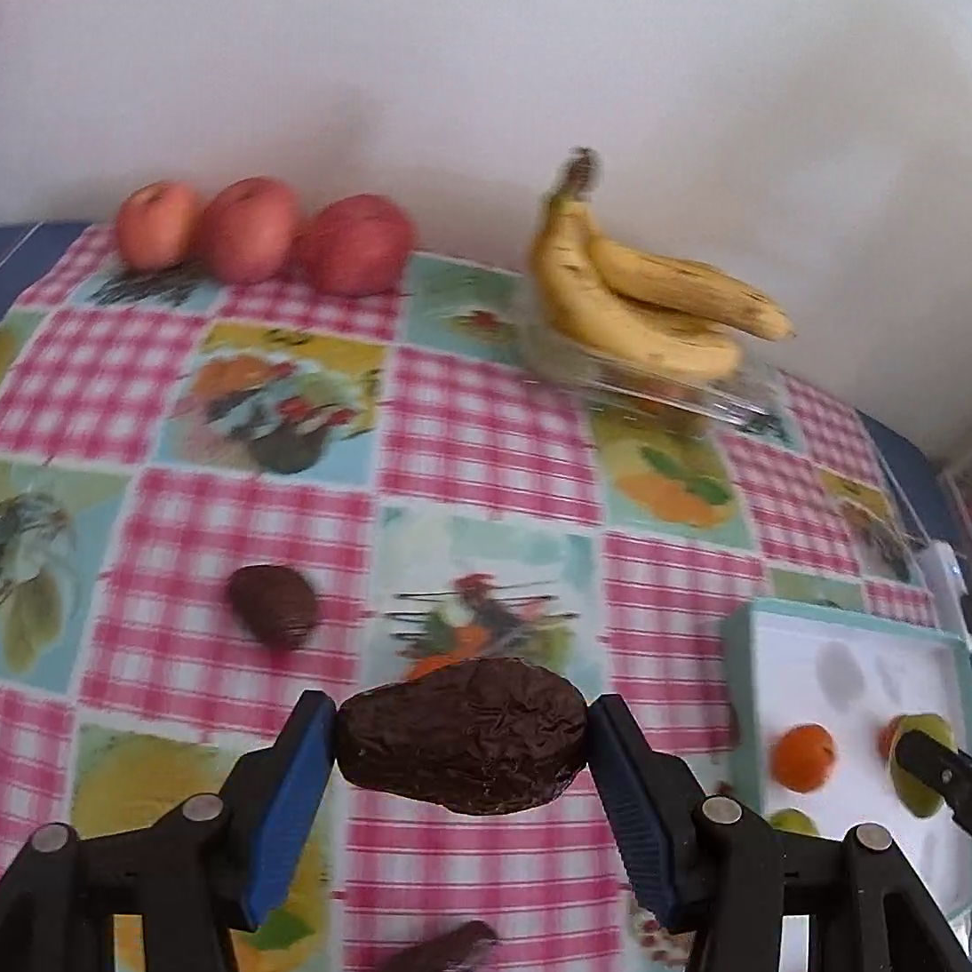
Query: Would the lens need a shorter focus distance for the dark brown fruit at (x=482, y=736) than for the orange at (x=803, y=756)?
Options: no | yes
Result: yes
Query: If both were the same real size, which would look smaller in the photo: the dark brown fruit at (x=482, y=736) or the orange at (x=803, y=756)?
Options: the orange | the dark brown fruit
Result: the orange
Query: To place a cup beside the orange at (x=803, y=756) on the side away from the dark brown fruit at (x=482, y=736), should it go right or left of the orange at (x=803, y=756) in the image?
Options: left | right
Result: right
Query: If you guide a person facing the camera toward the orange at (x=803, y=756) by clock directions, with 12 straight ahead, is it closer to 9 o'clock or 3 o'clock?
Options: 9 o'clock | 3 o'clock
Result: 9 o'clock
